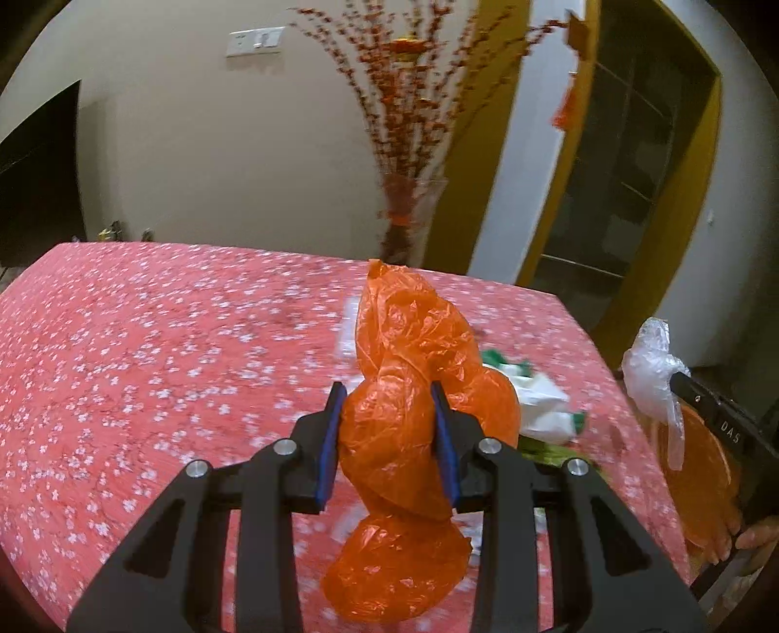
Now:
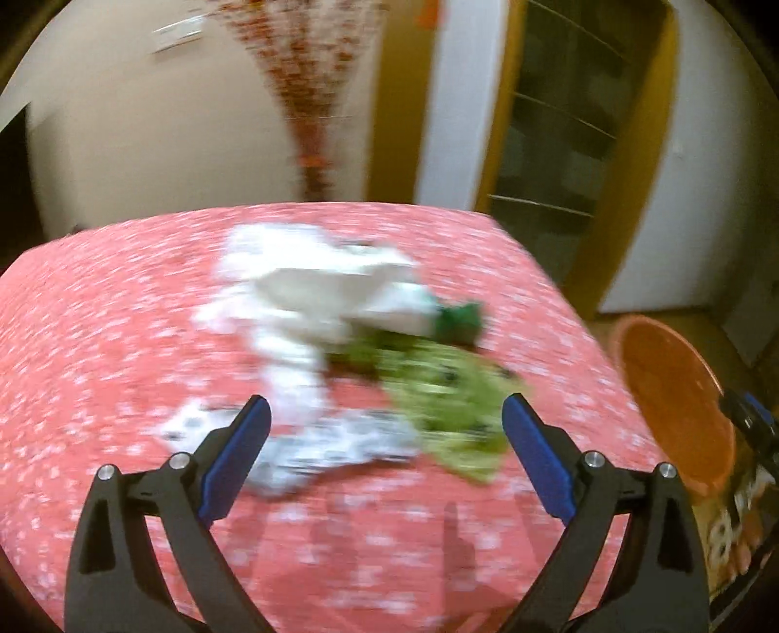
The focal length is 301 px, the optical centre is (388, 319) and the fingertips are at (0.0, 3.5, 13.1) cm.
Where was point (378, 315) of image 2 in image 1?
[535, 432]
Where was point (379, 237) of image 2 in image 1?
[480, 323]
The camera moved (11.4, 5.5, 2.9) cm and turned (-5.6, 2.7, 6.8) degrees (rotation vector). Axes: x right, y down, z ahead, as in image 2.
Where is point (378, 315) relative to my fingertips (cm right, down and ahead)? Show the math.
Match in image 1: (535, 432)
Lens distortion: too large to triangulate
Depth ≈ 17.5 cm
Right of the camera = (x − centre x) × depth / focal length = (378 − 388) × 17.5 / 301 = -0.6 cm
Down from the camera = (y − centre y) × depth / focal length = (315 − 319) × 17.5 / 301 = -0.2 cm
Offset = (right, down, depth) − fingertips = (-0.6, -0.2, 17.5) − (0.0, 3.5, 13.1) = (-0.6, -3.7, 4.4) cm
Would the fingertips close on that exact spot? no
